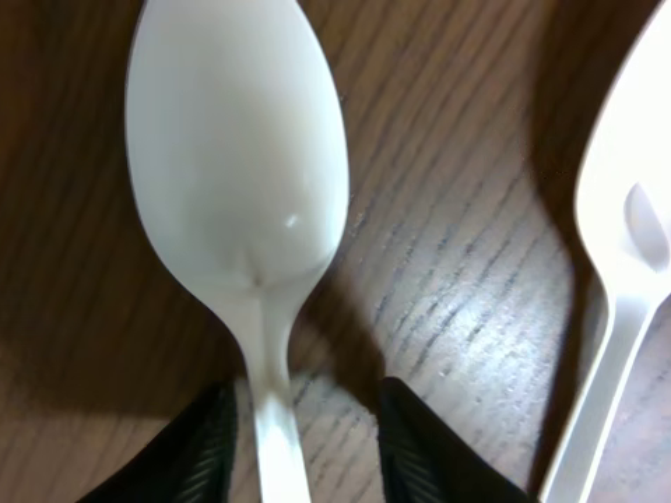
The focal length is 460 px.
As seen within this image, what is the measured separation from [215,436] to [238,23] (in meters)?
0.067

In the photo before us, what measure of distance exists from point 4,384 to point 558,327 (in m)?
0.116

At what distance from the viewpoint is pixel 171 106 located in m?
0.073

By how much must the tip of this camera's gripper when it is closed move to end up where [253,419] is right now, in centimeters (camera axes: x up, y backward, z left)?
(-0.2, -0.3, 1.0)

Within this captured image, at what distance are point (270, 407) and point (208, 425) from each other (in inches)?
1.00

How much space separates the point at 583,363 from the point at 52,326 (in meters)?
0.112

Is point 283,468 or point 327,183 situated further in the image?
point 283,468

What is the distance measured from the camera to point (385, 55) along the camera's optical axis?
77 millimetres

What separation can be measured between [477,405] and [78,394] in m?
0.086

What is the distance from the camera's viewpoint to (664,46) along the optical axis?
0.082 meters

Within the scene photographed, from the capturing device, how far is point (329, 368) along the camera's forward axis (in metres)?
0.096

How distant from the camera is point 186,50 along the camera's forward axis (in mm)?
70

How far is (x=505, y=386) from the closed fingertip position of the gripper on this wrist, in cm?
4.6

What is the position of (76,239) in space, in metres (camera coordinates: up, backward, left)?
(0.002, -0.080, 0.048)

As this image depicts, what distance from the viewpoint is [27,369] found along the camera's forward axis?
0.087 meters

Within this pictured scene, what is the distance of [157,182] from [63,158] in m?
0.017

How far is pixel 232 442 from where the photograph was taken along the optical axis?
0.092 metres

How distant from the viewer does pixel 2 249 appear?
79 mm

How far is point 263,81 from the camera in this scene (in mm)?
73

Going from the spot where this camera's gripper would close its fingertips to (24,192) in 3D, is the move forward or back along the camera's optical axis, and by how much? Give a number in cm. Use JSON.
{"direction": "back", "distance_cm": 1.8}

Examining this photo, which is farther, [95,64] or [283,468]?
[283,468]

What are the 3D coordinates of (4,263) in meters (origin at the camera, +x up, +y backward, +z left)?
(-0.002, -0.080, 0.062)

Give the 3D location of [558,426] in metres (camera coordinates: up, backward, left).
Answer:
(-0.040, -0.108, -0.051)

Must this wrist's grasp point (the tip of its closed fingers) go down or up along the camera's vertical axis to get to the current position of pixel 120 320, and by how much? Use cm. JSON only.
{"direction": "up", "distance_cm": 2.1}
